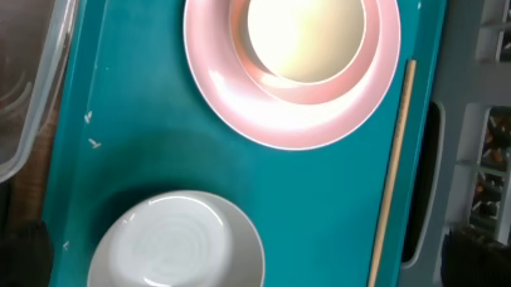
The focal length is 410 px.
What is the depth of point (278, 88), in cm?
29.1
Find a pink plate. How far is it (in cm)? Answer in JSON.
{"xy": [282, 125], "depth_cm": 33.4}
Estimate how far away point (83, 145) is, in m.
0.297
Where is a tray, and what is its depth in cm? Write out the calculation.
Pixel: (307, 194)
Endpoints: (66, 86), (418, 148)
Size in pixels = sqrt((418 - 66)**2 + (148 - 86)**2) = 357 px
True size ~ 30.3 cm
Depth = focal length * true size / size in pixels = 410 * 30.3 / 357 = 34.8 cm
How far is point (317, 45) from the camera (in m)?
0.261
